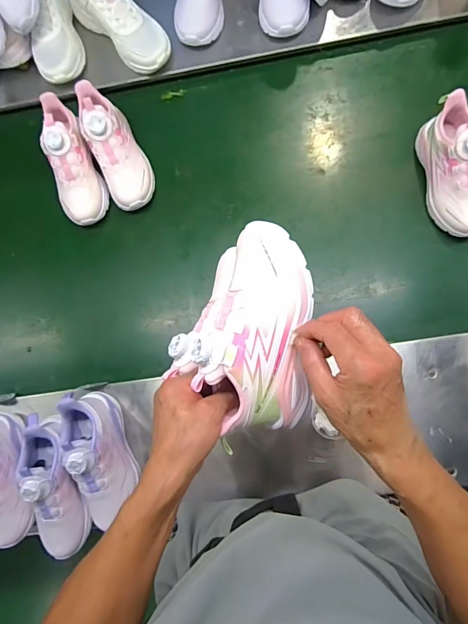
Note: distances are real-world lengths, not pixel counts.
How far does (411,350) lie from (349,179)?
33.2 centimetres

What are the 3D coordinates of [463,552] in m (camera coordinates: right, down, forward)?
(0.186, 0.195, 0.298)

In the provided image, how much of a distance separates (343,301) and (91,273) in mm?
482

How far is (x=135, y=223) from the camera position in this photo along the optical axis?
2.512 feet

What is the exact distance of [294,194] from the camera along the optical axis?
735 mm

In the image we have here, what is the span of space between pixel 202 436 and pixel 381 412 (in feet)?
0.522

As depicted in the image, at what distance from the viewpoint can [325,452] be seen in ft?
2.153

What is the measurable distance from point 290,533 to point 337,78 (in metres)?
0.796

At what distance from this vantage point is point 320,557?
0.331 m

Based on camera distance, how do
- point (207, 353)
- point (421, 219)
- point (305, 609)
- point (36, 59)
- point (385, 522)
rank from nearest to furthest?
point (305, 609) → point (207, 353) → point (385, 522) → point (421, 219) → point (36, 59)

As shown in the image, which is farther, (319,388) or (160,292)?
(160,292)

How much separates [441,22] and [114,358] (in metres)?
0.888

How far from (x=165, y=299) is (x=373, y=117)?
20.47 inches

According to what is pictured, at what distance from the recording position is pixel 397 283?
0.691 meters

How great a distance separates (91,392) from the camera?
673 mm

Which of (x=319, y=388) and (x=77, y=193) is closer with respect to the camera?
(x=319, y=388)

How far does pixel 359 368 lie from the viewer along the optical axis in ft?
0.990

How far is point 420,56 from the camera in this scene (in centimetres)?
74.3

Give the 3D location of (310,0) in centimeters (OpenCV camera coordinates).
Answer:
(13.8, -55.4, 72.3)

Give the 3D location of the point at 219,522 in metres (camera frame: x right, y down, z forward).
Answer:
(-0.019, 0.275, 0.490)

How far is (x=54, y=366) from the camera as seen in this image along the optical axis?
746 millimetres

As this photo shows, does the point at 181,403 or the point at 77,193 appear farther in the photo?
the point at 77,193

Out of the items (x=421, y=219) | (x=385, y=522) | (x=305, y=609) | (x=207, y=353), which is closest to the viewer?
(x=305, y=609)
